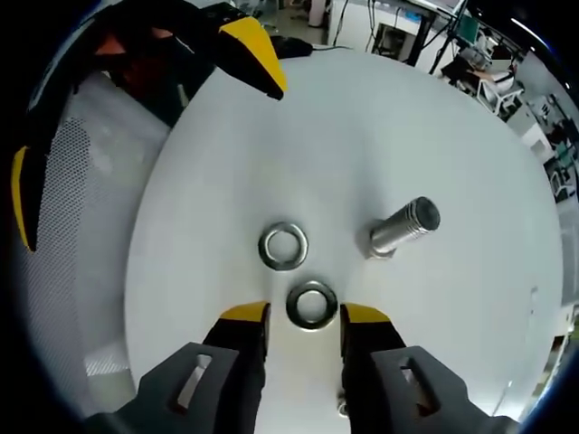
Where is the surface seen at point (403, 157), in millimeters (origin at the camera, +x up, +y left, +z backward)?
(63, -106, -164)

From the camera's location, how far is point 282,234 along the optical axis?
0.140m

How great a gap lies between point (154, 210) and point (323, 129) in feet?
0.600

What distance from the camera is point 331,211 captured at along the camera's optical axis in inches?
5.75

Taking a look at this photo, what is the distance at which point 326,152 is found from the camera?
0.163m

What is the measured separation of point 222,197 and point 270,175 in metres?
0.044

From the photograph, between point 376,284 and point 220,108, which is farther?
point 220,108

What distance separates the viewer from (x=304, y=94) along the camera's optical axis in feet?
0.623

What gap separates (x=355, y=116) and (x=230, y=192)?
15.2cm

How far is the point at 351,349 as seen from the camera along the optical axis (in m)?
0.063

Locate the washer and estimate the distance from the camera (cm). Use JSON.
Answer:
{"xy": [312, 305], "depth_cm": 12.5}

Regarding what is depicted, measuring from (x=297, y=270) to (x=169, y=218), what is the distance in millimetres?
121

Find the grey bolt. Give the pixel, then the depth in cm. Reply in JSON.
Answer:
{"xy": [403, 229], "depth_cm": 8.7}

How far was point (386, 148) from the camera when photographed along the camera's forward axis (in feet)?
0.546

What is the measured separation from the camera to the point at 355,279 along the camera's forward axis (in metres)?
0.130

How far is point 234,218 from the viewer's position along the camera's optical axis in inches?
5.67

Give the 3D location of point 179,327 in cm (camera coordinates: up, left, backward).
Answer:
(-8.7, 9.6, -11.6)

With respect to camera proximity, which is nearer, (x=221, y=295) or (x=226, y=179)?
(x=221, y=295)

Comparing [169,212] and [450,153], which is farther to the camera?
[450,153]
